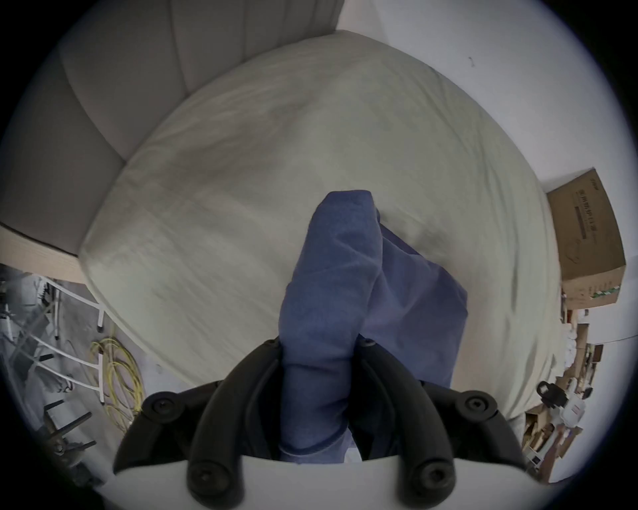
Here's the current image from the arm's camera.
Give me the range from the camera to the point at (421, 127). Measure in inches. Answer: 10.6 inches
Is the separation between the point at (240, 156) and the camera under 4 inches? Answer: no
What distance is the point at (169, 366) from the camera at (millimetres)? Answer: 132 millimetres
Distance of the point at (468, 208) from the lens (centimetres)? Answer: 24.7 centimetres
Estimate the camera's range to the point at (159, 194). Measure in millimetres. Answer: 166 millimetres
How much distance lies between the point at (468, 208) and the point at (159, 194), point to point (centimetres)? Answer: 44.9 centimetres
